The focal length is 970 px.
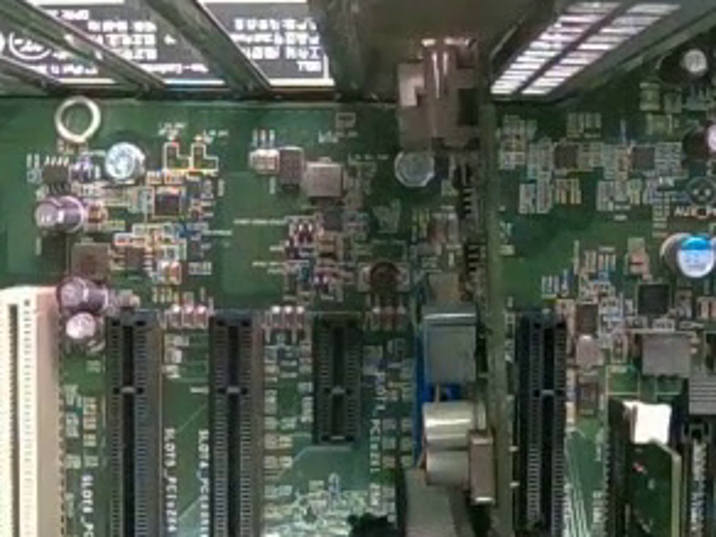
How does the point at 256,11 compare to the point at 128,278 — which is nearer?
the point at 256,11

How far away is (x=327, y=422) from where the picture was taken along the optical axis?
0.638 ft

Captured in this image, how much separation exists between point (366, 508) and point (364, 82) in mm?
87

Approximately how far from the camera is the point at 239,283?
0.198 m

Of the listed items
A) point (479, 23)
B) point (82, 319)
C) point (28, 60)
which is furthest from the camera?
point (82, 319)

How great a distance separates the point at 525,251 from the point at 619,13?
96 millimetres

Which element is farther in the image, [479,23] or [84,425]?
[84,425]

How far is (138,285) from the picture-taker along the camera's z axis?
0.650 ft

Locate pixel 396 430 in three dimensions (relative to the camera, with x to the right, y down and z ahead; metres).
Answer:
(0.008, 0.033, 0.199)

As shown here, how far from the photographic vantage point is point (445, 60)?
0.487 feet

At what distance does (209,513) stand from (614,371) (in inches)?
3.46

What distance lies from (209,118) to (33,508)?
0.275 feet

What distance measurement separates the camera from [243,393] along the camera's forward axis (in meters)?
0.196

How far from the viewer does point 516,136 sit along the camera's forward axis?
0.195 metres

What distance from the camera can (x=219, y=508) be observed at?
19.9 cm

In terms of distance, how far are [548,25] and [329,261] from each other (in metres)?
0.094

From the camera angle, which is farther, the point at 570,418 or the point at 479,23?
the point at 570,418

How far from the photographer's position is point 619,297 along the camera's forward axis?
0.196m

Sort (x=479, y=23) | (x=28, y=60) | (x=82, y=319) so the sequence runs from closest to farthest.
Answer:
(x=479, y=23), (x=28, y=60), (x=82, y=319)

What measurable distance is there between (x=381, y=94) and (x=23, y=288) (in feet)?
0.262

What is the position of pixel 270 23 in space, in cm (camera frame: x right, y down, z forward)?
(-1.2, -3.3, 13.1)

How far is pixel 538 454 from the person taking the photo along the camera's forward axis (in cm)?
19.2

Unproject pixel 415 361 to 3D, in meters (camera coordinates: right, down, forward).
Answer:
(0.012, 0.019, 0.197)
